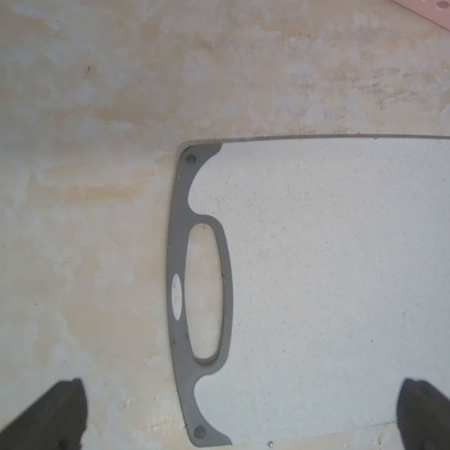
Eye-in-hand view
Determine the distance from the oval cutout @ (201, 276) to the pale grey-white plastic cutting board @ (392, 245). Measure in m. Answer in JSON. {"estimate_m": 0.15}
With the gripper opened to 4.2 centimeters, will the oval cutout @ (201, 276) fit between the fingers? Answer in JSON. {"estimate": true}
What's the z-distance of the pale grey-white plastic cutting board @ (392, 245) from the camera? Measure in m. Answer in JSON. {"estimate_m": 0.26}
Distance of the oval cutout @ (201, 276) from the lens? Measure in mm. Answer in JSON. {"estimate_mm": 235}
